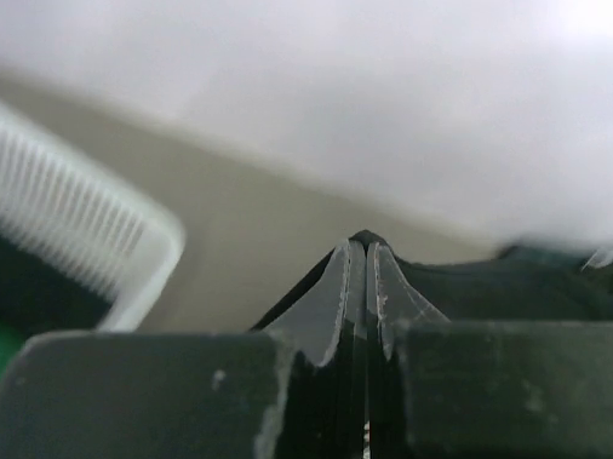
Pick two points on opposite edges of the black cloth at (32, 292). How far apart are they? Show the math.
True span: about 7.0 cm
Endpoints: (12, 326), (49, 266)
Span in pixels = sqrt((49 - 12)^2 + (326 - 266)^2) = 70 px
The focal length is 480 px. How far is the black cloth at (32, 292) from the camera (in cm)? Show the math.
Depth = focal length * true span / span in pixels = 480 * 7.0 / 70 = 48.0 cm
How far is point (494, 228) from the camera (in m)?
0.808
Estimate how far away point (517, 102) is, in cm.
55.9
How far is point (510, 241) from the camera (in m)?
0.842
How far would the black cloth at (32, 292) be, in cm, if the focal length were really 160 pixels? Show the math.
Depth = focal length * true span / span in pixels = 160 * 7.0 / 70 = 16.0 cm
